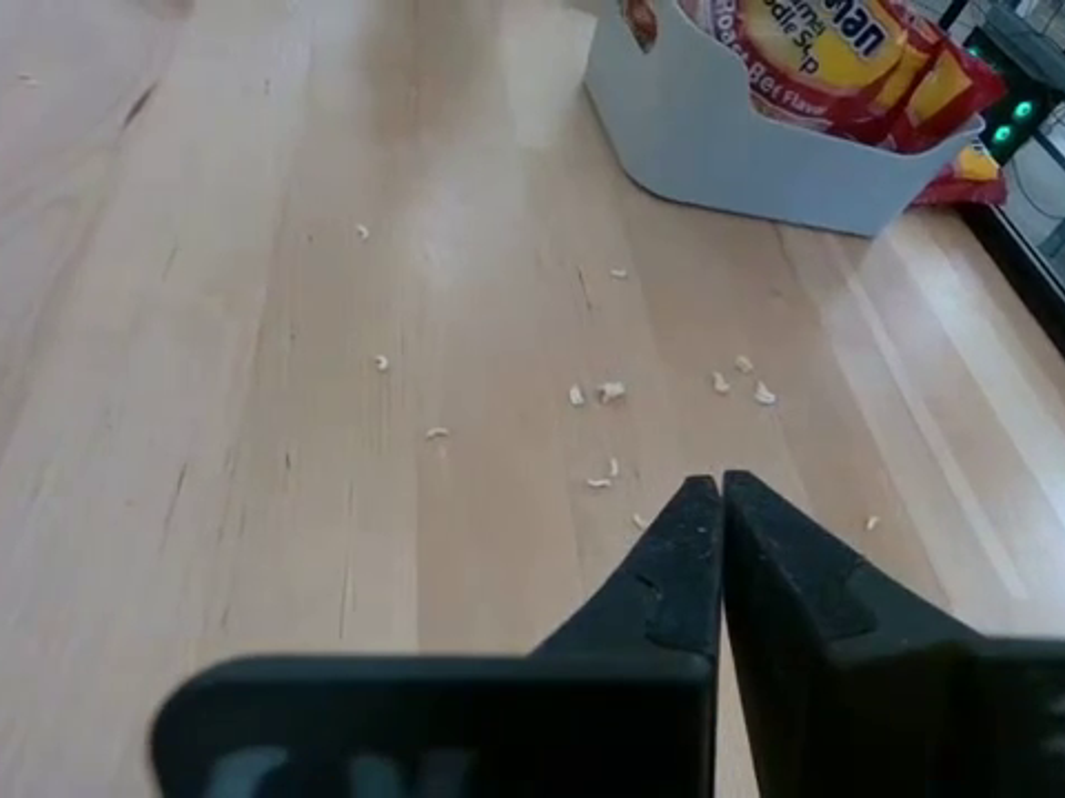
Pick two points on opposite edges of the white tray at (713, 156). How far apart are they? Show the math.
Real size ≈ 19.5 cm
Opposite edges: (589, 68), (916, 194)
Apparent size = √((916 − 589)² + (194 − 68)²) = 350 px
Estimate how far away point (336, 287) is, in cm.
24.1
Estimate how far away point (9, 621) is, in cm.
14.7
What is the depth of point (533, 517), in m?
0.21
